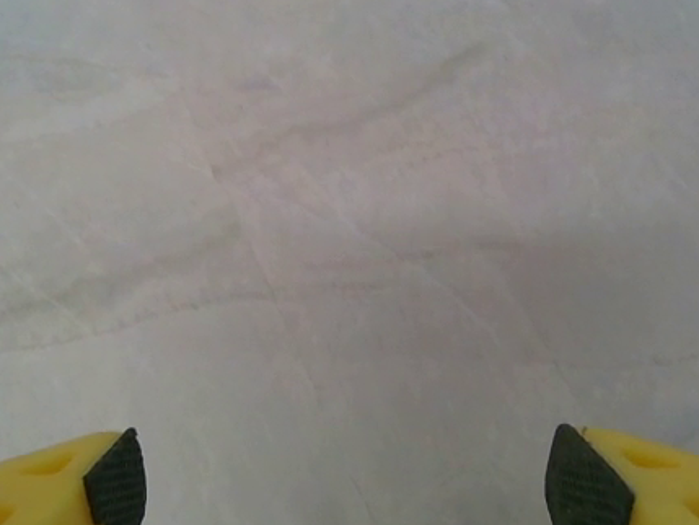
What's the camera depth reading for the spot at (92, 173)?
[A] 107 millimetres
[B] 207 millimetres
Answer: B
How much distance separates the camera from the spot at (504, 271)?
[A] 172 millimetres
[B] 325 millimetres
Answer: A
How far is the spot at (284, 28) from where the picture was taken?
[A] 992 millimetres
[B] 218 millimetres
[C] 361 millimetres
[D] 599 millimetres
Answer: B
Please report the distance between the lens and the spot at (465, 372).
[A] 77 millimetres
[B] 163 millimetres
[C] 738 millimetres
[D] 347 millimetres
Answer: B
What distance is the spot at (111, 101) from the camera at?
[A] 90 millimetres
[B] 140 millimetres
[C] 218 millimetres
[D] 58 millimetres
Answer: C
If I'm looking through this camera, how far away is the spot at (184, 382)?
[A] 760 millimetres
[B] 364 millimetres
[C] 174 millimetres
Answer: C
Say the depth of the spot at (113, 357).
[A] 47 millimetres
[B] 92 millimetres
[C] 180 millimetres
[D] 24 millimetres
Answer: C
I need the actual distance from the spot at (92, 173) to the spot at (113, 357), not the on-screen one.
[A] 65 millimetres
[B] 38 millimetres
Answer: A
